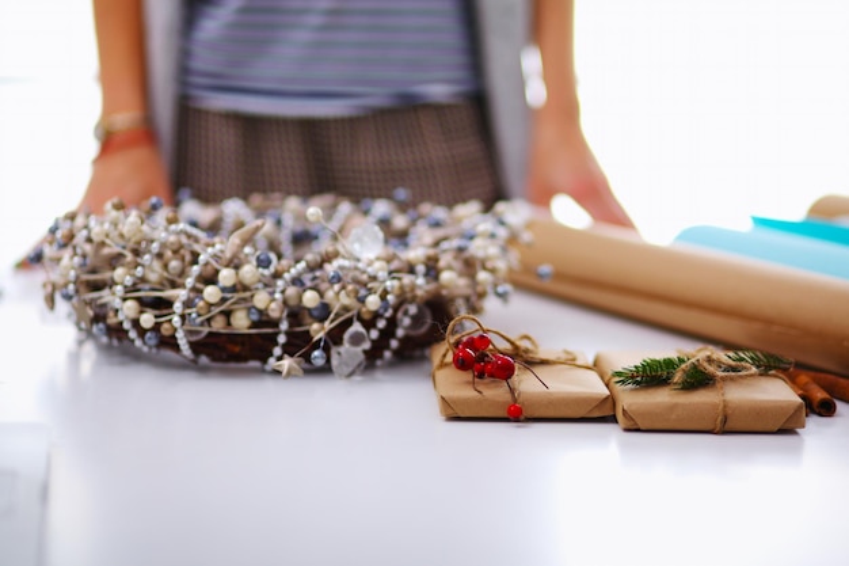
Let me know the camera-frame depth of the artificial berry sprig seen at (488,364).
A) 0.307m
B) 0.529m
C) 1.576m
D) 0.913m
D
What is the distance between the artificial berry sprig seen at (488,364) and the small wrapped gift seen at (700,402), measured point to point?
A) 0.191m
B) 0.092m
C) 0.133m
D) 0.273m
C
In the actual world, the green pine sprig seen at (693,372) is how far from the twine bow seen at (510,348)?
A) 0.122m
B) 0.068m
A
